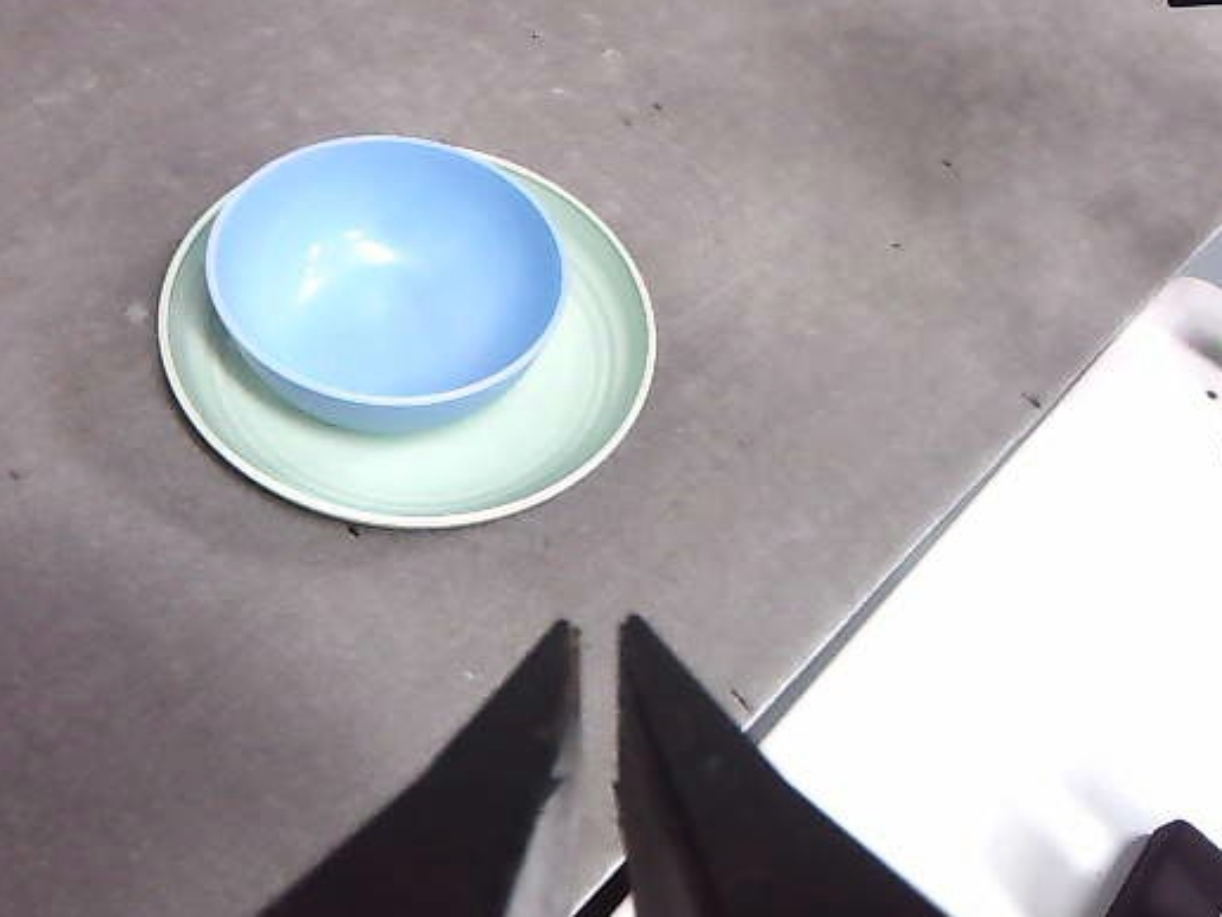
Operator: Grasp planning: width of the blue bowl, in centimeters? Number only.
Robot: 13.8
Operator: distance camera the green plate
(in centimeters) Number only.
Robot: 43.7
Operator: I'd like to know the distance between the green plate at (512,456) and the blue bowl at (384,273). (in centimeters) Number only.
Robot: 10.4
